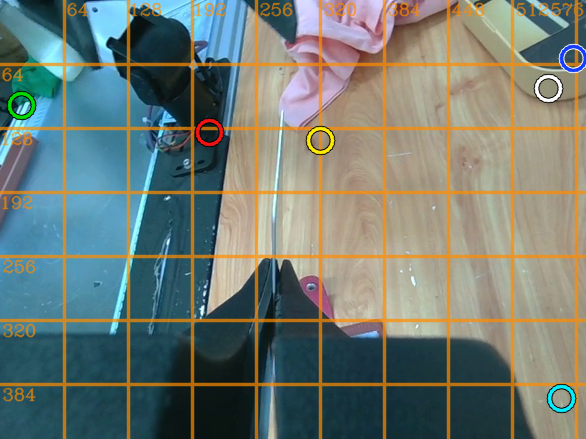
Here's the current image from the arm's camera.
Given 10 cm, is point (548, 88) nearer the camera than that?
no

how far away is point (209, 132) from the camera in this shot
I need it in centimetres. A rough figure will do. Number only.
53

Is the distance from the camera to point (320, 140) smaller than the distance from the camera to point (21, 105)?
yes

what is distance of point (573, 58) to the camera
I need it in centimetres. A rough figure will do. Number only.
34

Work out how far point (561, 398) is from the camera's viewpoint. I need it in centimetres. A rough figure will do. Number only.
26

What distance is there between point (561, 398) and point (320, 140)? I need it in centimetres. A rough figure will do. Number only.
32

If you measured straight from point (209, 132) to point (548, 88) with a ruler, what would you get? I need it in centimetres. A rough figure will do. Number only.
38

